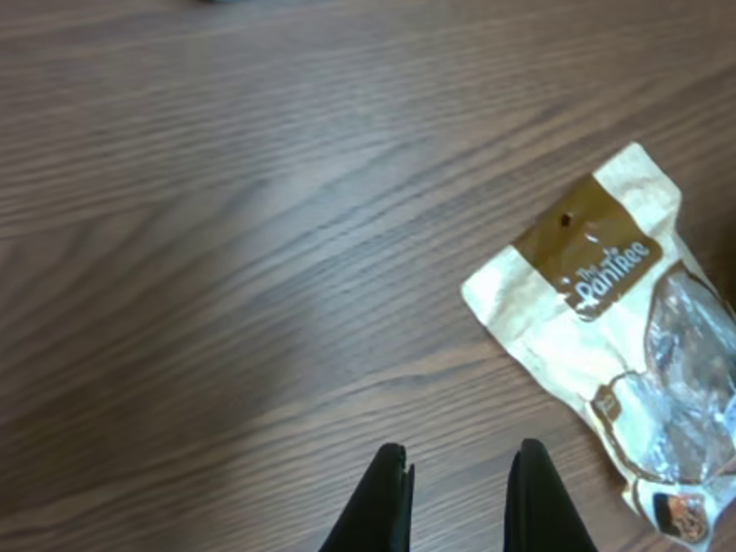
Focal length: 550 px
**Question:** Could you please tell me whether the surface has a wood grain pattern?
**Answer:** Yes, it does.

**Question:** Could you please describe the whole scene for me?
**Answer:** The camera looks down at a surface with a visible wood grain, where a packet with a clear window lies on the right. Two dark gripper fingers reach in from the bottom edge. A small part of a dark object also shows at the top edge.

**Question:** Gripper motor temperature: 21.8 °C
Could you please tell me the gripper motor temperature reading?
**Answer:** 21.8 °C

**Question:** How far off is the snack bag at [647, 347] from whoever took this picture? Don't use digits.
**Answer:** thirteen inches

